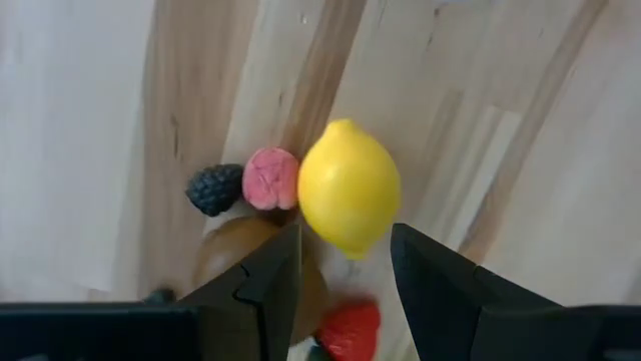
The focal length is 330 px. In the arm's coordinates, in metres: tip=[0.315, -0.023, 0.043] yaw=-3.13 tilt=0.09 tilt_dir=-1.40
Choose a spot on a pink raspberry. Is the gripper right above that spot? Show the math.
Pink raspberry: at (270, 179)
Where the gripper would land: (348, 215)
Error right in the picture ≈ -0.034 m
Error up in the picture ≈ 0.010 m
Picture right, in the arm's axes = (cos(yaw), sin(yaw)) = (cos(-3.13), sin(-3.13)) = (-1.000, -0.012)
Picture up, in the arm's axes = (-sin(yaw), cos(yaw)) = (0.012, -1.000)
Move = error right * picture right + error up * picture up = -0.034 * (-1.000, -0.012) + 0.010 * (0.012, -1.000) = (0.034, -0.010) m
Target = tip + move = (0.315, -0.023) + (0.034, -0.010) = (0.349, -0.033) m
Distance to move = sqrt(0.034^2 + (-0.010)^2) = 0.035 m
Lined up (within 0.02 m)? 0.035 >= 0.02, so no
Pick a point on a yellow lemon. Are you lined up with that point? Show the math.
Yellow lemon: at (349, 186)
Where the gripper would land: (348, 215)
Error right in the picture ≈ 0.000 m
Error up in the picture ≈ 0.012 m
Picture right, in the arm's axes = (cos(yaw), sin(yaw)) = (cos(-3.13), sin(-3.13)) = (-1.000, -0.012)
Picture up, in the arm's axes = (-sin(yaw), cos(yaw)) = (0.012, -1.000)
Move = error right * picture right + error up * picture up = 0.000 * (-1.000, -0.012) + 0.012 * (0.012, -1.000) = (0.000, -0.012) m
Target = tip + move = (0.315, -0.023) + (0.000, -0.012) = (0.315, -0.035) m
Distance to move = sqrt(0.000^2 + (-0.012)^2) = 0.012 m
Lined up (within 0.02 m)? 0.012 < 0.02, so yes
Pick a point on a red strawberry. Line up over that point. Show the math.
Red strawberry: at (345, 326)
Where the gripper would land: (348, 215)
Error right in the picture ≈ 0.000 m
Error up in the picture ≈ -0.067 m
Picture right, in the arm's axes = (cos(yaw), sin(yaw)) = (cos(-3.13), sin(-3.13)) = (-1.000, -0.012)
Picture up, in the arm's axes = (-sin(yaw), cos(yaw)) = (0.012, -1.000)
Move = error right * picture right + error up * picture up = 0.000 * (-1.000, -0.012) + (-0.067) * (0.012, -1.000) = (-0.001, 0.067) m
Target = tip + move = (0.315, -0.023) + (-0.001, 0.067) = (0.314, 0.044) m
Distance to move = sqrt((-0.001)^2 + 0.067^2) = 0.067 m
Already lined up (within 0.02 m)? 0.067 >= 0.02, so no
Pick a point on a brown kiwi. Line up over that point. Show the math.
Brown kiwi: at (226, 247)
Where the gripper would land: (348, 215)
Error right in the picture ≈ -0.052 m
Error up in the picture ≈ -0.015 m
Picture right, in the arm's axes = (cos(yaw), sin(yaw)) = (cos(-3.13), sin(-3.13)) = (-1.000, -0.012)
Picture up, in the arm's axes = (-sin(yaw), cos(yaw)) = (0.012, -1.000)
Move = error right * picture right + error up * picture up = -0.052 * (-1.000, -0.012) + (-0.015) * (0.012, -1.000) = (0.052, 0.016) m
Target = tip + move = (0.315, -0.023) + (0.052, 0.016) = (0.367, -0.007) m
Distance to move = sqrt(0.052^2 + 0.016^2) = 0.054 m
Already lined up (within 0.02 m)? 0.054 >= 0.02, so no
